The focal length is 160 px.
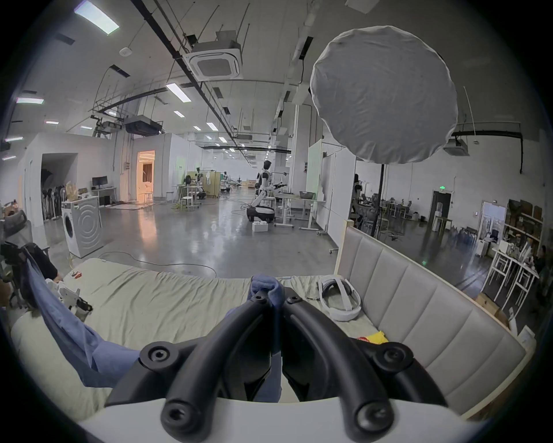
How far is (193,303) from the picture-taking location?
0.67 meters

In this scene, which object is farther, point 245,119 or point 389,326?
point 245,119

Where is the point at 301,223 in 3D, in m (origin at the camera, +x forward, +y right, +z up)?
(4.326, 0.664, -0.047)

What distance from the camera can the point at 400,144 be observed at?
68.1cm

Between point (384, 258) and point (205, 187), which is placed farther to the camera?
point (205, 187)

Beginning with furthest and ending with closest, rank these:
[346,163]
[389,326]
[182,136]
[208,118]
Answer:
[182,136] → [208,118] → [346,163] → [389,326]

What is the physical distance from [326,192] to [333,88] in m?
3.09

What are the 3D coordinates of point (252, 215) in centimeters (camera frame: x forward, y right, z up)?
(401.2, -60.0, 15.5)

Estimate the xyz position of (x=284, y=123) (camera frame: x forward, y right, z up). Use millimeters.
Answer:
(6143, 350, 4186)

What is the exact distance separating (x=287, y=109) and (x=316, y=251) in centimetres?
591.6

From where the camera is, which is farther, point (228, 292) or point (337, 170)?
point (337, 170)

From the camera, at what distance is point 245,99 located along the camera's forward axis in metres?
5.51

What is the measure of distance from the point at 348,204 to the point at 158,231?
3.73 metres

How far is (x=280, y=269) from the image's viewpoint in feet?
6.70

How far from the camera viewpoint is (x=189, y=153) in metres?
6.24

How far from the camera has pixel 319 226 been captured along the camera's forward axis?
4090 millimetres

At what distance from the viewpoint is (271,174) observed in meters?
4.04

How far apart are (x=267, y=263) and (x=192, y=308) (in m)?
1.55

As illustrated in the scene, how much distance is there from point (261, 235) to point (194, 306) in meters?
2.61

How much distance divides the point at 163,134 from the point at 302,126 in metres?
5.73

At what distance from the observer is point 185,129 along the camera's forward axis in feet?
19.99

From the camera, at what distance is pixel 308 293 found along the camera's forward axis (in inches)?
33.13

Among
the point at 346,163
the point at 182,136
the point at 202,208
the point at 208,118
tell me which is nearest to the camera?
the point at 346,163
